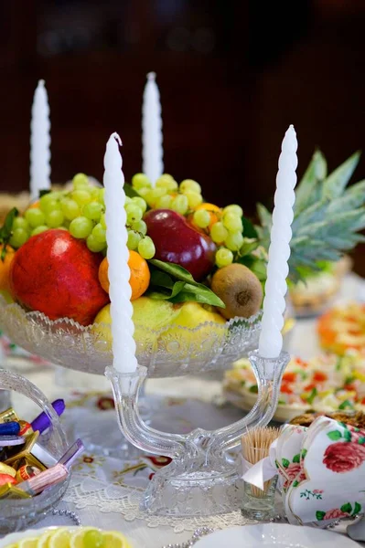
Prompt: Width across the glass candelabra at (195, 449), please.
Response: 0.175 meters

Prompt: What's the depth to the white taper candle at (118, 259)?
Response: 1.060 meters

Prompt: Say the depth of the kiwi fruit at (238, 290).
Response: 1.210 meters

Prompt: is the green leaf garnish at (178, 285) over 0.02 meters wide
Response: Yes

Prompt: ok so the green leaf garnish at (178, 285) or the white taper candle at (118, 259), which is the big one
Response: The white taper candle

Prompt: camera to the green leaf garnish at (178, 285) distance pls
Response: 1.187 meters

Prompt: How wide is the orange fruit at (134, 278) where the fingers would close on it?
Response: 0.054 meters

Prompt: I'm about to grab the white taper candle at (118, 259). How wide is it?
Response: 0.018 meters

